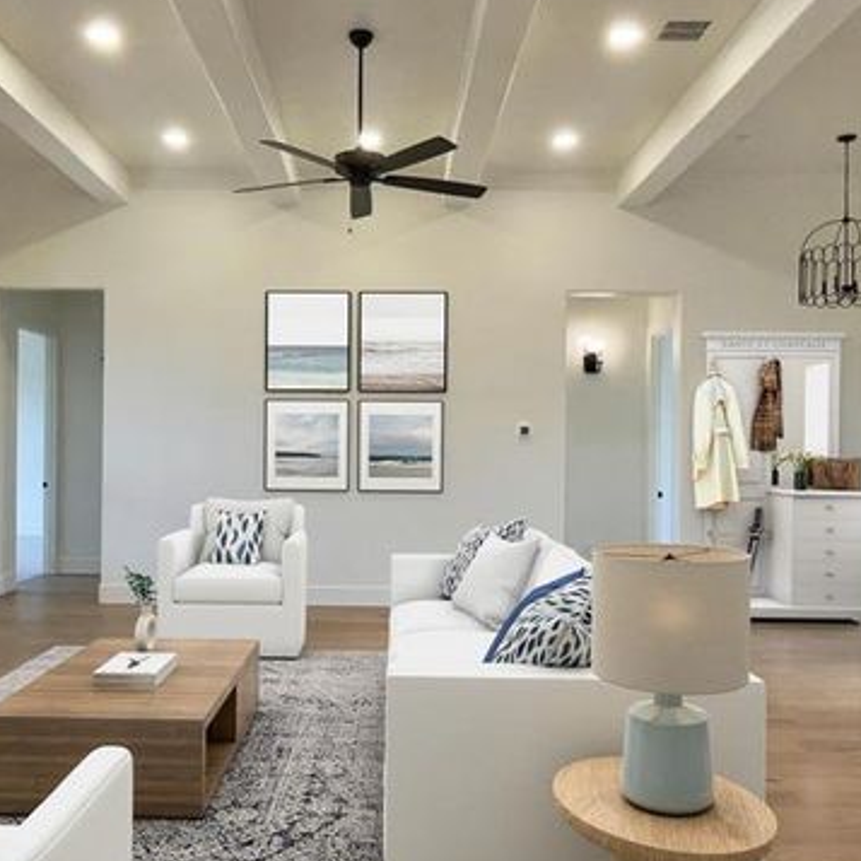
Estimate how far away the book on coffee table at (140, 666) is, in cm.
311.2
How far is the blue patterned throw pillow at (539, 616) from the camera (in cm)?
237.1
